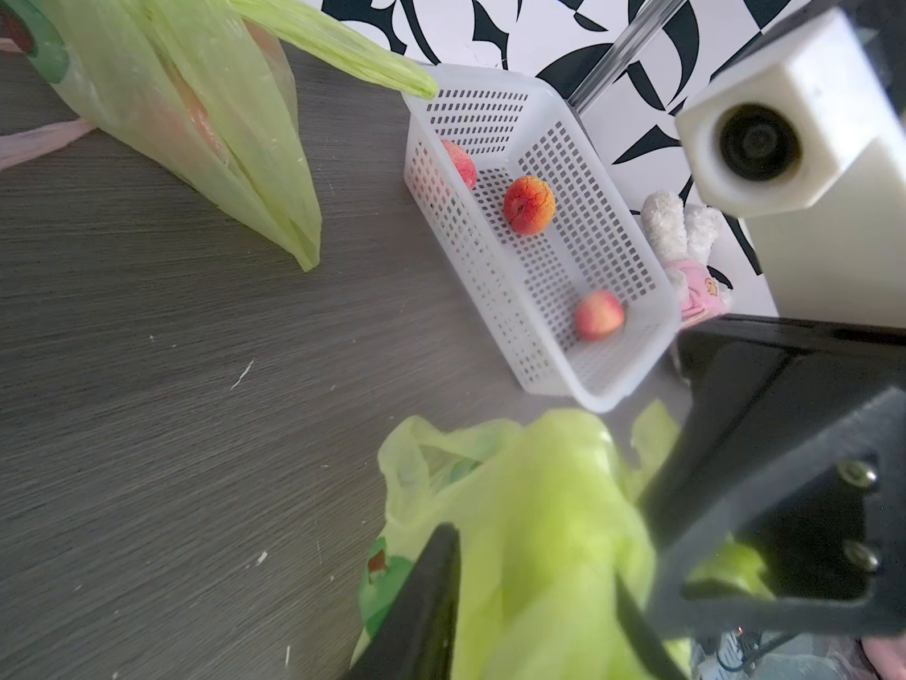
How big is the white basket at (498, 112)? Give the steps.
Actual size ≈ 35.1 cm
Edges: (442, 65), (629, 393)
Size in the image = sqrt((629 - 442)^2 + (393 - 65)^2) = 378 px
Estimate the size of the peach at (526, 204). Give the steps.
Actual size ≈ 6.5 cm
Edges: (505, 196), (552, 215)
Size in the image = sqrt((552 - 505)^2 + (215 - 196)^2) = 51 px
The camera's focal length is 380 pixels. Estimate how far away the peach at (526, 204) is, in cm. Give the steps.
Distance = focal length * actual size / size in the image = 380 * 6.5 / 51 = 48.4 cm
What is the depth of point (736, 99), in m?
0.08
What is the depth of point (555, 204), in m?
0.55
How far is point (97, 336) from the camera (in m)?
0.24
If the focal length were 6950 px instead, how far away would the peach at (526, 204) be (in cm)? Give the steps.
Distance = focal length * actual size / size in the image = 6950 * 6.5 / 51 = 885.8 cm
